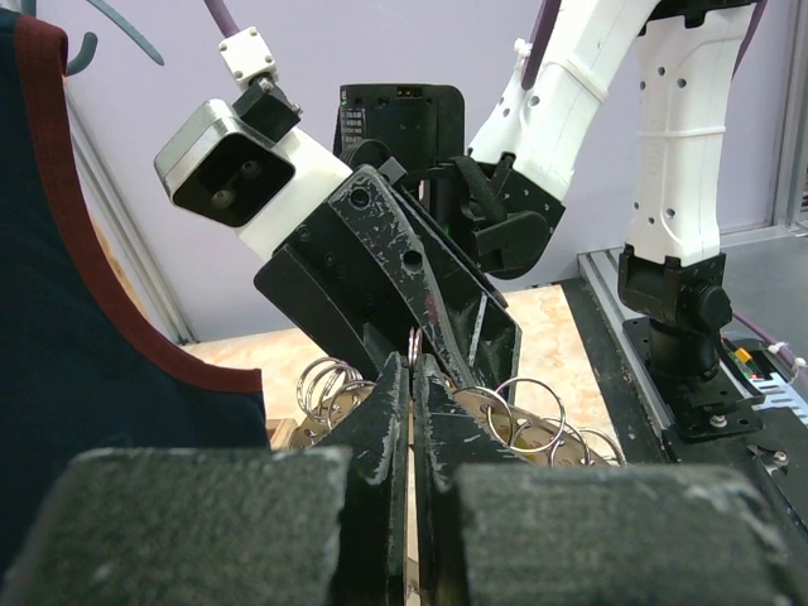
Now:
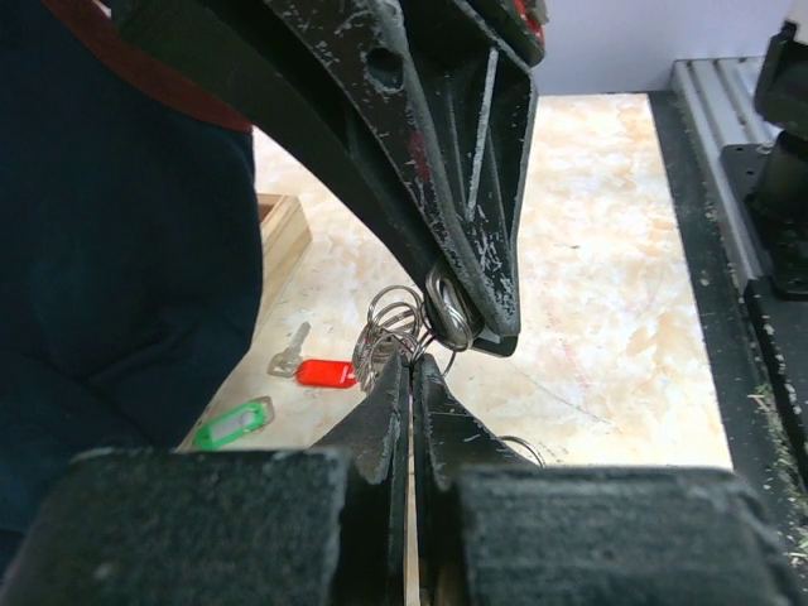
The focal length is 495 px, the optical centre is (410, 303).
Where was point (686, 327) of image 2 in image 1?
hidden
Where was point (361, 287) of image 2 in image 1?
hidden
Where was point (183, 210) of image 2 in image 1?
hidden
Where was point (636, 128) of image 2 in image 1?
[557, 314]
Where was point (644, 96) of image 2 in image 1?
[559, 287]
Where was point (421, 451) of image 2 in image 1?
on the gripper
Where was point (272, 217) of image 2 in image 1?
[275, 440]
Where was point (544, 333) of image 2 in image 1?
hidden
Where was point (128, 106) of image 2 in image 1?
[182, 397]
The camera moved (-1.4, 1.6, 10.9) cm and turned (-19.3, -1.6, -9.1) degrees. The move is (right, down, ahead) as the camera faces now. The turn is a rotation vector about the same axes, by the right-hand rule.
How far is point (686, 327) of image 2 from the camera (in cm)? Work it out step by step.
Match in image 1: hidden, so can't triangulate
Depth by eye: about 35.0 cm
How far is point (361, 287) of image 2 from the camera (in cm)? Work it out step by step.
Match in image 1: hidden, so can't triangulate
Depth by eye: about 42.2 cm
